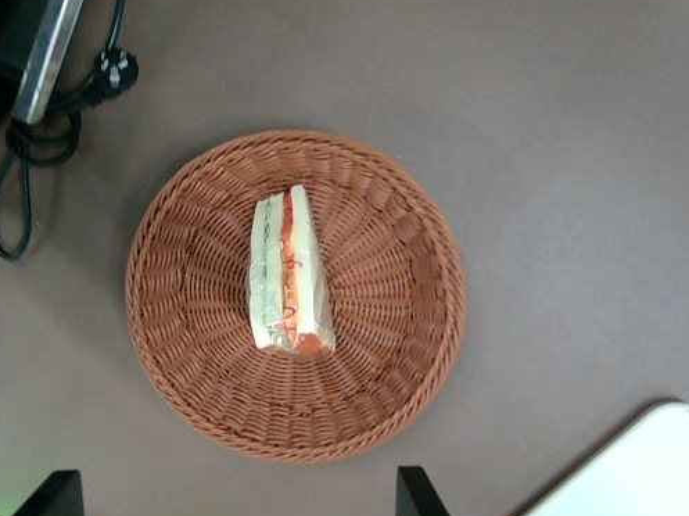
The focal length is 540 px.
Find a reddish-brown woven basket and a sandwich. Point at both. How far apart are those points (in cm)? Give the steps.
Reddish-brown woven basket: at (395, 304), depth ≈ 49.5 cm
Sandwich: at (290, 272), depth ≈ 41.5 cm
Offset in the image plane ≈ 9.7 cm
Depth offset = 49.5 - 41.5 = 8.0 cm
Total distance = √(offset in the image plane² + depth offset²) = √(9.7² + 8.0²) = 12.6 cm
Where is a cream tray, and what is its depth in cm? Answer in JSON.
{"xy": [652, 513], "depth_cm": 52.6}
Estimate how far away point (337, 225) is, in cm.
48.3
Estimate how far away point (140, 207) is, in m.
0.511
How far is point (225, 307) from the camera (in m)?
0.512
